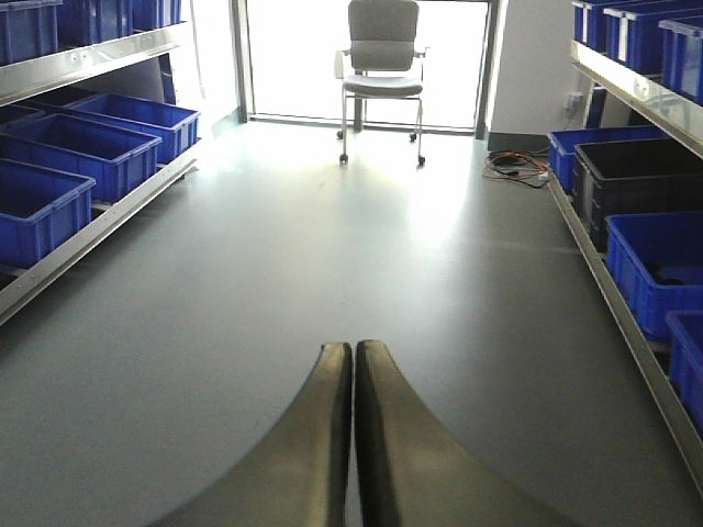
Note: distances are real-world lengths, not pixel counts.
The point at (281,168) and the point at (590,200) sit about 1.78m from each other.
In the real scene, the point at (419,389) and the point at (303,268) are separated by 0.76m, point to point.
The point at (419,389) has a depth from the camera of 1.50m.
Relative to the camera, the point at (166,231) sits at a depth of 2.36m.
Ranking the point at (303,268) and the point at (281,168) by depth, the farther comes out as the point at (281,168).
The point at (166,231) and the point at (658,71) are 1.89m apart.
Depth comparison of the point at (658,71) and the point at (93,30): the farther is the point at (93,30).
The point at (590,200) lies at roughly 1.80m from the camera.
